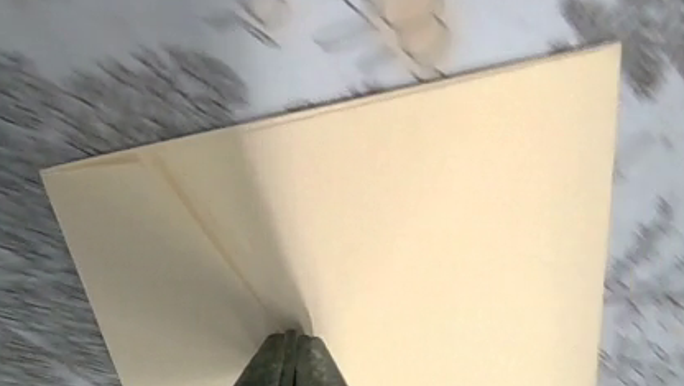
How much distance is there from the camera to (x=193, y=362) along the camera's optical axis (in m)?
0.146

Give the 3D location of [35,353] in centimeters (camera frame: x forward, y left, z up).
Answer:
(13.6, 6.2, -3.2)

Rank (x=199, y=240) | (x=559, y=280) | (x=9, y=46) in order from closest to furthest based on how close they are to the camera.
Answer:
(x=9, y=46) < (x=199, y=240) < (x=559, y=280)

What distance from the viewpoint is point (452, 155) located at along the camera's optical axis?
0.141 m

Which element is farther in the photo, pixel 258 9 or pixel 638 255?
pixel 638 255

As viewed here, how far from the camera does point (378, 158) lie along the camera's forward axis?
13.7cm

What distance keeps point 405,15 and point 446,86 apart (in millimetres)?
16

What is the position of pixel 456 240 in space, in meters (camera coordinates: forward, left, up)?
(0.150, -0.024, -0.010)

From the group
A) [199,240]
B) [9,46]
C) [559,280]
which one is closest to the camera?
[9,46]

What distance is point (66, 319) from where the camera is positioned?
135 mm

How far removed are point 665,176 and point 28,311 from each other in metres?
0.135

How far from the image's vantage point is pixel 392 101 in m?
0.133

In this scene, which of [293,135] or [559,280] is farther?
[559,280]

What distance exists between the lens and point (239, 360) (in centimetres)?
14.8

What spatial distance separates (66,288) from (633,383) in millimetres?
143

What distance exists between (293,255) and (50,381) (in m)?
0.057

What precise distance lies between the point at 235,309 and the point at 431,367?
0.050 m

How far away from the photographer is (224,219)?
0.440ft

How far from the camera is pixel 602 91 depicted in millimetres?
144

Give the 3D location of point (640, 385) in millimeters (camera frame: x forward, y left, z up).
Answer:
(185, -78, -51)

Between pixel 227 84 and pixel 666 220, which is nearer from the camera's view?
pixel 227 84

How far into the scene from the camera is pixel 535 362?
0.171 meters
